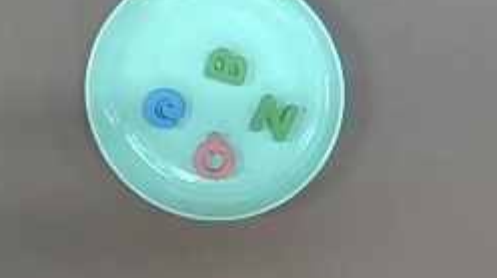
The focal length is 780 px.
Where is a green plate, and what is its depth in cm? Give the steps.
Position in the image: (213, 77)
Edges: (87, 92), (343, 92)
Size in pixels = 343 − 87 = 256 px
Real size ≈ 19.7 cm
Depth = focal length × real size ÷ size in pixels = 780 × 19.7 ÷ 256 = 60.0 cm
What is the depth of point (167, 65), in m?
0.61
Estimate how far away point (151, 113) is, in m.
0.62
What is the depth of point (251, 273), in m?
0.65
